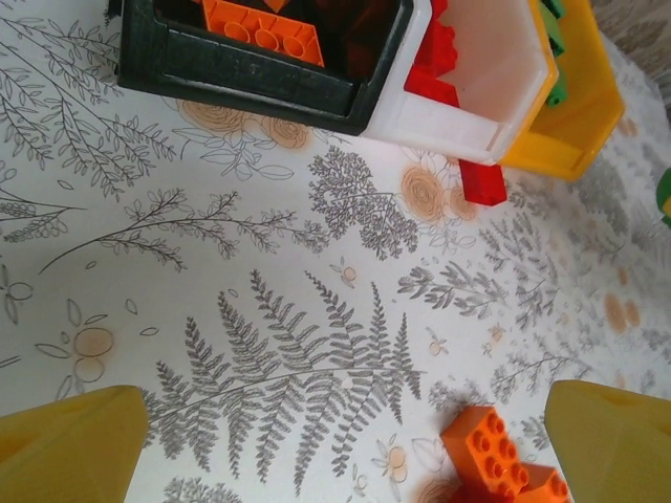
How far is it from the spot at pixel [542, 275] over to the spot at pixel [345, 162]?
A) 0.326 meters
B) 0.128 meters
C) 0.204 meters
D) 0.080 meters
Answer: C)
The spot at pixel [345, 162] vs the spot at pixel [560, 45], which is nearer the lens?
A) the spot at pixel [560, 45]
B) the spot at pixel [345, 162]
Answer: B)
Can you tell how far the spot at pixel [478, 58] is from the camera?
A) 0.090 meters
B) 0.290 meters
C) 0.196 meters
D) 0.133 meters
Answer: B)
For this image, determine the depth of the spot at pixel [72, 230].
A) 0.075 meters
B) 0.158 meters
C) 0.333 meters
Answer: B)
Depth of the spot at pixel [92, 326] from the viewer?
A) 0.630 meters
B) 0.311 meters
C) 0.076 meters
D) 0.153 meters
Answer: D)
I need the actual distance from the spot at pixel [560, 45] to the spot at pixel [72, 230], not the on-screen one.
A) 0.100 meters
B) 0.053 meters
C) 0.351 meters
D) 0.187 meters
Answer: C)
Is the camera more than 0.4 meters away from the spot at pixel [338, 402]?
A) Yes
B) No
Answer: B)
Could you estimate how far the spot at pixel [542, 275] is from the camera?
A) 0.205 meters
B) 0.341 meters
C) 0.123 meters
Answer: B)
